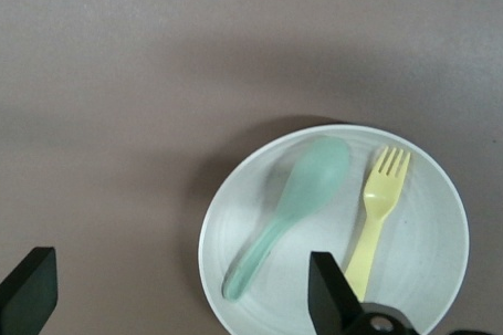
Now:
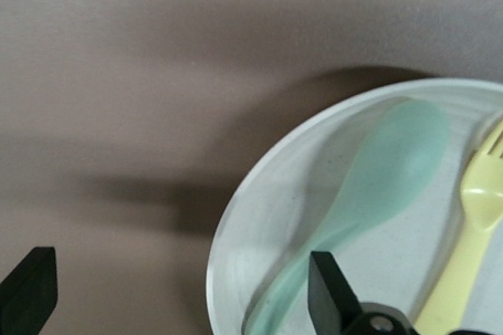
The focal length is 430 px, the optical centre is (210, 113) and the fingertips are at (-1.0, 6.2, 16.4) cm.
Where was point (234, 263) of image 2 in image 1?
[217, 241]
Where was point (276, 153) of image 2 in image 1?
[244, 166]
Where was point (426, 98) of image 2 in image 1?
[337, 136]
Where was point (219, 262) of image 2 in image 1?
[207, 240]
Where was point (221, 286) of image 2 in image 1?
[208, 257]
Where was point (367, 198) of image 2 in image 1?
[299, 196]
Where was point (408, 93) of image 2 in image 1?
[326, 132]
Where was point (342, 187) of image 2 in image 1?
[284, 189]
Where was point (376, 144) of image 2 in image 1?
[305, 163]
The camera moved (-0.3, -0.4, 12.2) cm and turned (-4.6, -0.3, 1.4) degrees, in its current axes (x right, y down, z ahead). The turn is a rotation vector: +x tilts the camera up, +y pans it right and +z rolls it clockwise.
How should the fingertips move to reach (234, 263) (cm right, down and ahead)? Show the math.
Match in image 1: (217, 241)
Lens distortion: small
Corrected for the turn = (217, 241) rotated by (4.6, 0.3, -1.4) degrees = (222, 204)
Shift in y = 204 - 263 = -59 px
Pixels from centre = 204 - 113 = 91 px
Depth = (focal length * move down - pixels from centre * move ahead) / shift = (430 * (-0.4) - 91 * 12.2) / (-59) = (-172 - 1110.2) / (-59) = -1282.2 / (-59) = 21.7 cm
Right of the camera = (x - centre x) * depth / focal length = (234 - 210) * 21.7 / 430 = 1.2 cm
Down from the camera = (y - centre y) * depth / focal length = (263 - 113) * 21.7 / 430 = 7.6 cm
Offset = (right, down, depth) - fingertips = (1.2, 7.6, 21.7) - (-1.0, 6.2, 16.4) = (2.2, 1.4, 5.3) cm
Between the fingers? no
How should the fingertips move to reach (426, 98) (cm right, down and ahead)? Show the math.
Match in image 1: (337, 136)
Lens distortion: small
Corrected for the turn = (337, 136) rotated by (4.6, 0.3, -1.4) degrees = (339, 98)
Shift in x = 339 - 426 = -87 px
Pixels from centre = 339 - 210 = 129 px
Depth = (focal length * move right - pixels from centre * move ahead) / shift = (430 * (-0.3) - 129 * 12.2) / (-87) = (-129 - 1573.8) / (-87) = -1702.8 / (-87) = 19.6 cm
Right of the camera = (x - centre x) * depth / focal length = (426 - 210) * 19.6 / 430 = 9.8 cm
Down from the camera = (y - centre y) * depth / focal length = (98 - 113) * 19.6 / 430 = -0.7 cm
Offset = (right, down, depth) - fingertips = (9.8, -0.7, 19.6) - (-1.0, 6.2, 16.4) = (10.8, -6.9, 3.2) cm
Between the fingers? no
